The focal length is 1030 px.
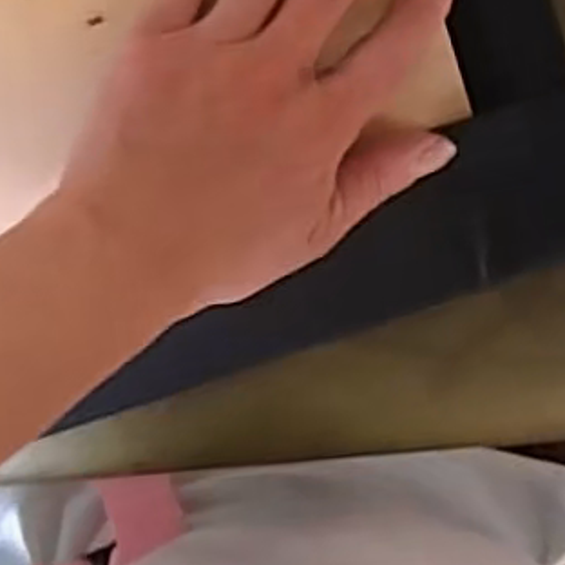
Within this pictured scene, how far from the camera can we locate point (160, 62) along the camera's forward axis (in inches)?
13.75

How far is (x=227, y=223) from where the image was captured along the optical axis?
1.151 feet

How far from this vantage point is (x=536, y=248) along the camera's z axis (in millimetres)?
407

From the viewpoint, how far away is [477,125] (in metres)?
0.395

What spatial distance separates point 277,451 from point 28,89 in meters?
0.187

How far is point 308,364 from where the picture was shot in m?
0.427

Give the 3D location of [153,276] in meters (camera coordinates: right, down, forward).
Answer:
(-0.043, -0.002, 0.340)

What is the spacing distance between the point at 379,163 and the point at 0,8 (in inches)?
5.99

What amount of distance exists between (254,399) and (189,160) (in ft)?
0.413

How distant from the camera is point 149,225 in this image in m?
0.341

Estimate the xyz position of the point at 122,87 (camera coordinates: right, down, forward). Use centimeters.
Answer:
(-5.6, -6.7, 35.0)

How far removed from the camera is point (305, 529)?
1.393 feet

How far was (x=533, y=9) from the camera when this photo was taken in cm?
38.3

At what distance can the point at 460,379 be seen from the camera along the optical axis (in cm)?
44.0

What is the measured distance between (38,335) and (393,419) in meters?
0.183

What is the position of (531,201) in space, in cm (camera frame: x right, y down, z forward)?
(9.5, -3.2, 40.2)

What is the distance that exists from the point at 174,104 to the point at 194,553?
0.181 meters

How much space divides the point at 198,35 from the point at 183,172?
0.161 ft
